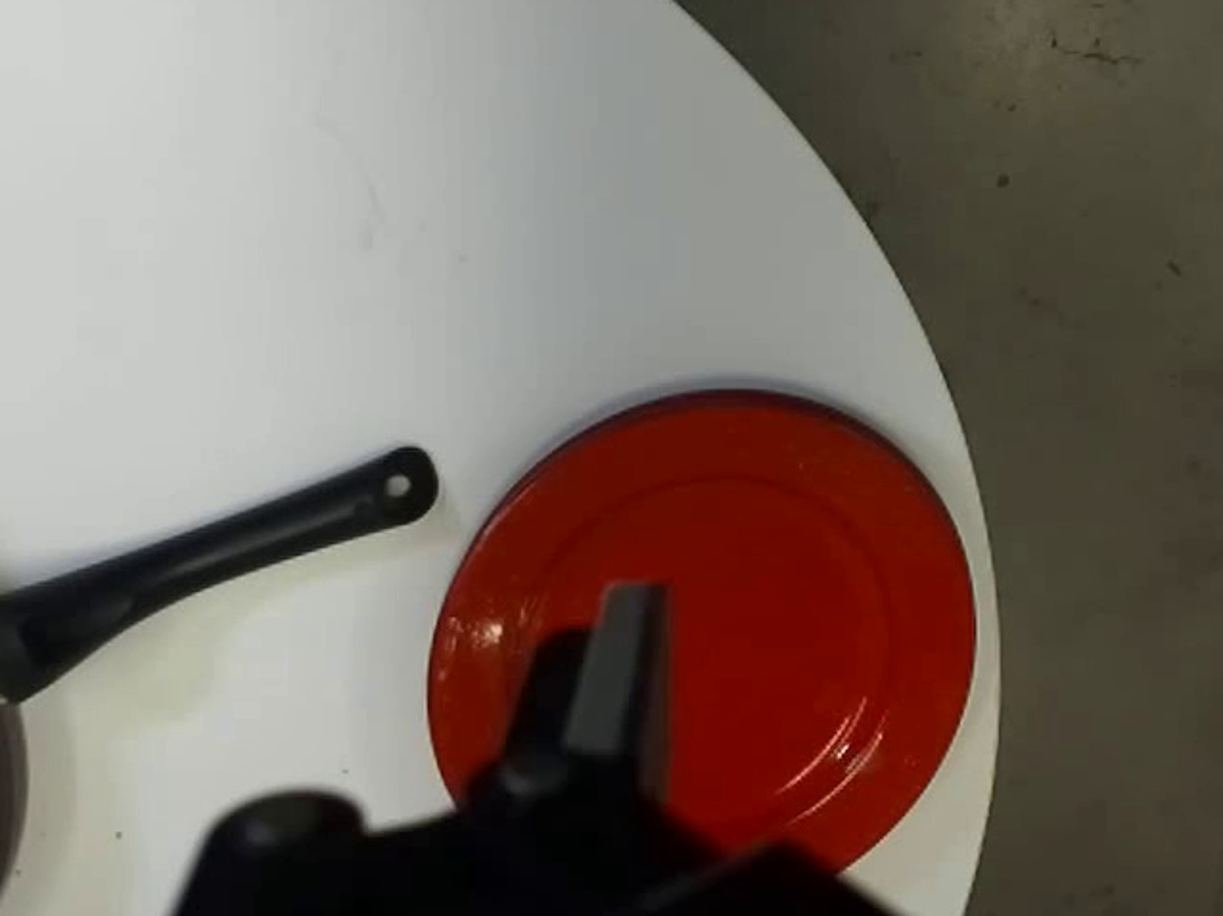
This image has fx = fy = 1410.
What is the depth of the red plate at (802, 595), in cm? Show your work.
Actual size: about 21.6 cm
Edges: (458, 565), (972, 661)
Size in the image = sqrt((972 - 458)^2 + (661 - 565)^2) = 523 px
Depth = focal length * actual size / size in the image = 1410 * 21.6 / 523 = 58.2 cm
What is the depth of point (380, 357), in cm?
58.7
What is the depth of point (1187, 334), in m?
1.45
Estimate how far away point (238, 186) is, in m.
0.56
